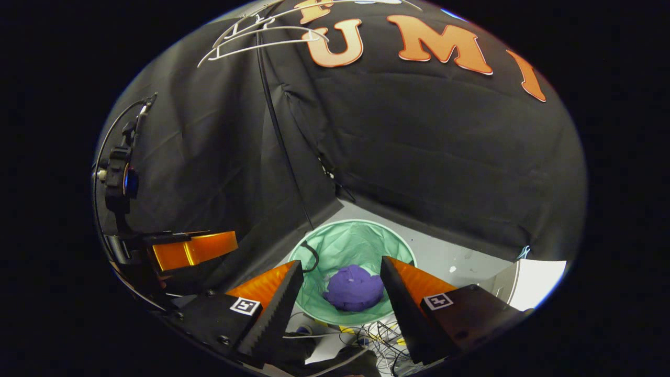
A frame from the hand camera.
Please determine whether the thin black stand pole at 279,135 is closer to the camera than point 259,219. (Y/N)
Y

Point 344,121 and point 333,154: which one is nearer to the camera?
point 344,121

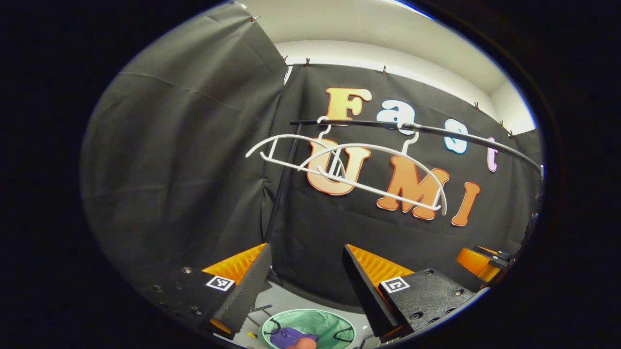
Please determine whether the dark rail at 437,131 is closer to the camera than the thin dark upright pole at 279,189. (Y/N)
Y

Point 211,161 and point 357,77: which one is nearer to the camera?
point 211,161

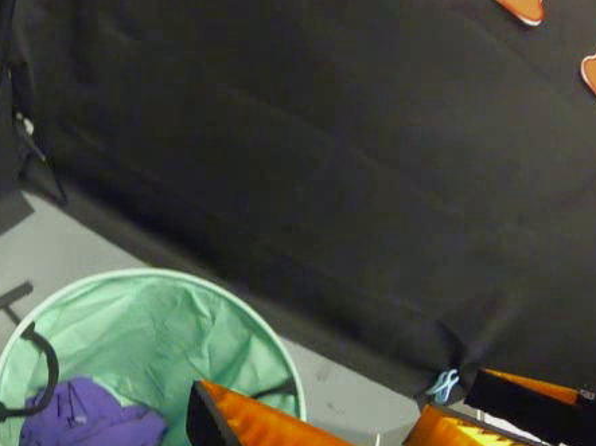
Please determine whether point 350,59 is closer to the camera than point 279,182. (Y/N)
Y

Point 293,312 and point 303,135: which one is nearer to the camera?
point 303,135

